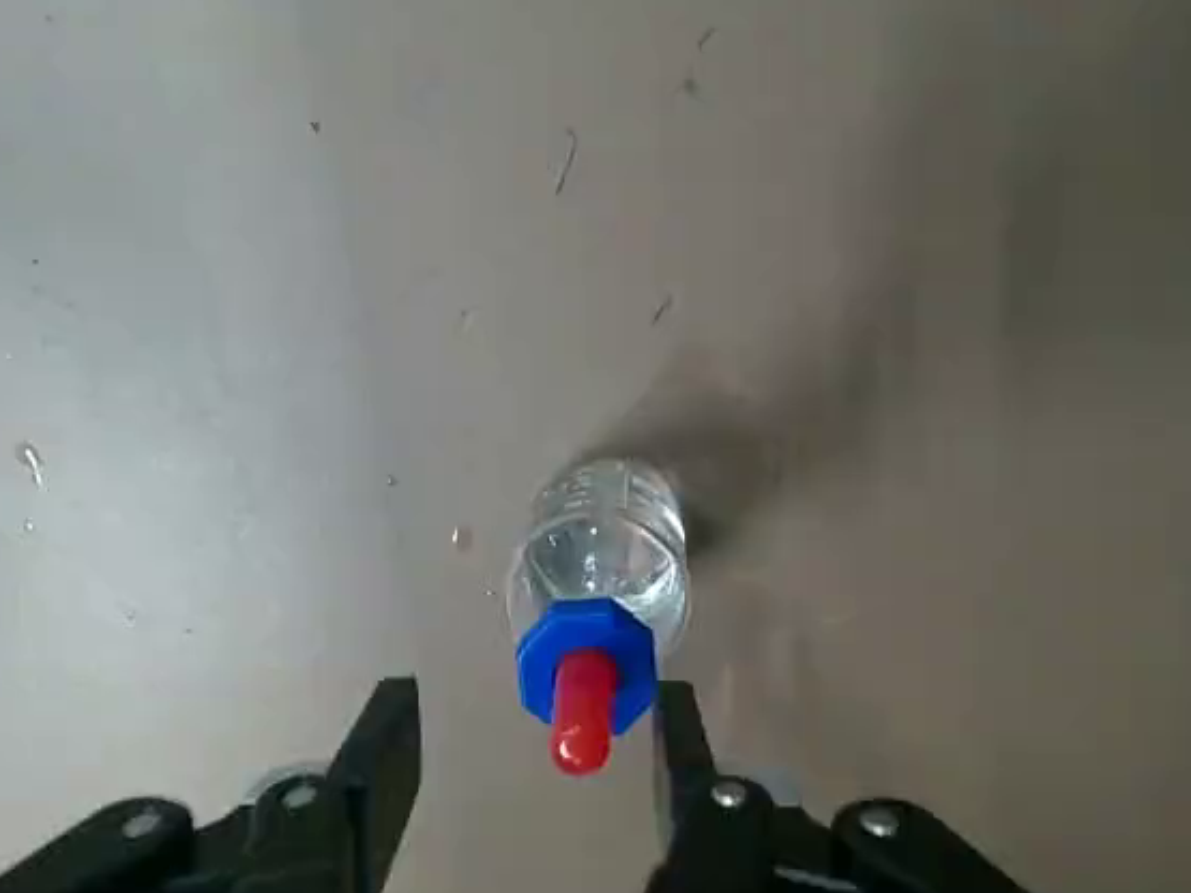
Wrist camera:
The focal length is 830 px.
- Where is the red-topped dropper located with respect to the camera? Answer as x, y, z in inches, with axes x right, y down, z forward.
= (0.0, 2.3, 7.6)
